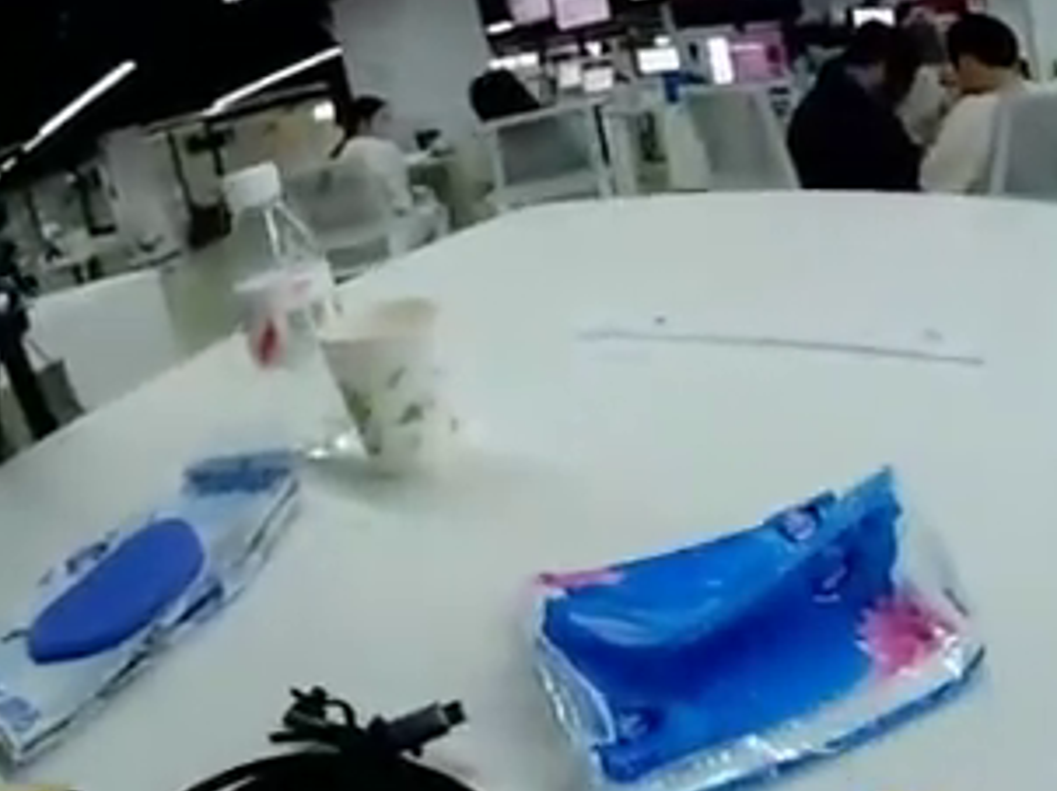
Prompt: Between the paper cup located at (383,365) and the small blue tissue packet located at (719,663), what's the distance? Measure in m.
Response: About 0.219 metres.

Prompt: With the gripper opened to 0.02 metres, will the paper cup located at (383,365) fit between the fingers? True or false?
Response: False.

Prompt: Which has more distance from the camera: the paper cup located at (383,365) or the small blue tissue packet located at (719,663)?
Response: The paper cup.

